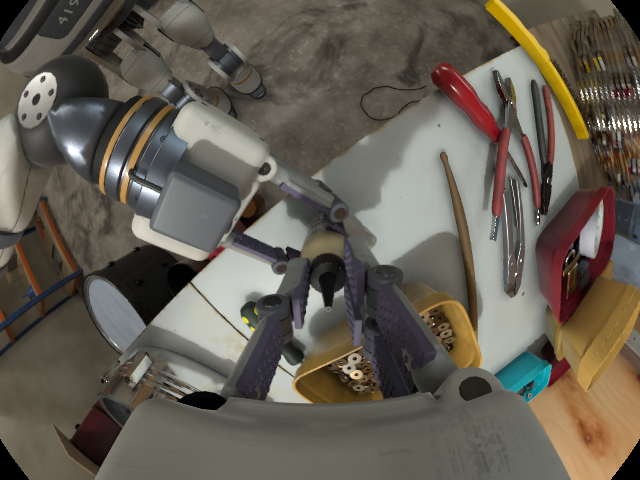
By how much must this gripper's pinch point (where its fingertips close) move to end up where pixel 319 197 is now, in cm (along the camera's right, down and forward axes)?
(-0.5, -5.1, 1.2)

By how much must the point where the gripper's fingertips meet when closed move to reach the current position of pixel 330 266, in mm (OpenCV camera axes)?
(2, -9, 3)

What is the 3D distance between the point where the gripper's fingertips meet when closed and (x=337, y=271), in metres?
0.009

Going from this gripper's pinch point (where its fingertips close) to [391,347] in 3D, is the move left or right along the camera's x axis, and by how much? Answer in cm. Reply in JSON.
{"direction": "right", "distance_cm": 2.0}

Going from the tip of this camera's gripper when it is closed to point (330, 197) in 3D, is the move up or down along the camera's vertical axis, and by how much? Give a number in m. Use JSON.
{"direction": "up", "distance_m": 0.053}

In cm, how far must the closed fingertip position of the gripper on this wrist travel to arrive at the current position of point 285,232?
11.8

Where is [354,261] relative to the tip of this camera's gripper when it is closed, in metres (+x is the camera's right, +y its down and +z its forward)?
(0.011, -0.015, -0.026)

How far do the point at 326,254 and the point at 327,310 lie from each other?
4.3cm

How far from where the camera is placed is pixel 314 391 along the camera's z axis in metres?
0.235

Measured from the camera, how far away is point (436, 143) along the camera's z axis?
20.0 centimetres

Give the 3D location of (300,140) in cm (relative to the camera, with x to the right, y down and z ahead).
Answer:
(-8.3, -42.2, 89.9)

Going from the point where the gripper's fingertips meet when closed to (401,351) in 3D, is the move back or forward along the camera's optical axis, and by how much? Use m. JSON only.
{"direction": "back", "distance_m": 0.069}

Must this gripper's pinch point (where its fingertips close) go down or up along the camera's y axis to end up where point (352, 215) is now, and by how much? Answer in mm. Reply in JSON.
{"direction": "up", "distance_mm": 43}

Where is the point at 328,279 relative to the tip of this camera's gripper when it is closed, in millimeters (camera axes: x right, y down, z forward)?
(0, -3, -3)

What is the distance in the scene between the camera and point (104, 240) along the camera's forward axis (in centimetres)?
107.3

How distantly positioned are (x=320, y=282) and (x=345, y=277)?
0.022 m

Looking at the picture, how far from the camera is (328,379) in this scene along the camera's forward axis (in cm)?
26.6

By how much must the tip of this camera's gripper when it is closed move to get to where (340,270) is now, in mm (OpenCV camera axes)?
(8, -7, 4)

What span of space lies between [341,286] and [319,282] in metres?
0.015

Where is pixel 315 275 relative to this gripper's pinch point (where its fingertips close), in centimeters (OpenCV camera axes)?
(-0.7, -0.4, 0.5)
